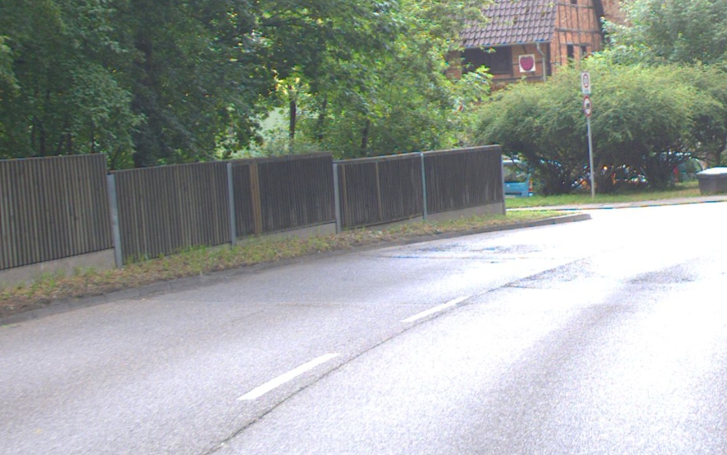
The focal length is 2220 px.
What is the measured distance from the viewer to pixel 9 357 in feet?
54.8

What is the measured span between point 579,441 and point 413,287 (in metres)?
12.0

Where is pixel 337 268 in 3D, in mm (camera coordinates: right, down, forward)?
(-316, 499, 27425)

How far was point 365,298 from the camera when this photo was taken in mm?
22606

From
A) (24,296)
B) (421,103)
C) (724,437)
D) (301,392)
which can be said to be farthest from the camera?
(421,103)

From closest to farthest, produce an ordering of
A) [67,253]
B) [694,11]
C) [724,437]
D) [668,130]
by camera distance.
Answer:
[724,437]
[67,253]
[668,130]
[694,11]

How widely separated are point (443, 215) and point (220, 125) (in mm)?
6237

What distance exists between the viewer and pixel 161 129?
2837cm

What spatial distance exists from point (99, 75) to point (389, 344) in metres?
8.12

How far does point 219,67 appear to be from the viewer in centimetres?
2930

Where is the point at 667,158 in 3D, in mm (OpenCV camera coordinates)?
(9011, -2007, 65599)

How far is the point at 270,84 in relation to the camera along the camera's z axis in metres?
33.0

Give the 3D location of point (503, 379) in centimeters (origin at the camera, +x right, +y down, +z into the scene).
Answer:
(95, 102, 1511)

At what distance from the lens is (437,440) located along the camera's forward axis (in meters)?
11.9

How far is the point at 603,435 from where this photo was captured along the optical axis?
476 inches

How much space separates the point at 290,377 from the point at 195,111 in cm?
1635

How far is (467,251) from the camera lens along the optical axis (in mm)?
31127

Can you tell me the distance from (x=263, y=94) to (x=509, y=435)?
1929cm

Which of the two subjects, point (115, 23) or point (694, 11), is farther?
point (694, 11)

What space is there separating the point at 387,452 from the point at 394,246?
781 inches

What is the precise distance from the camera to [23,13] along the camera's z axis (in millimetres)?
23039

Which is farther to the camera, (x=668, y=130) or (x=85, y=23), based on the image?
(x=668, y=130)

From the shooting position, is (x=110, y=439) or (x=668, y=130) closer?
(x=110, y=439)
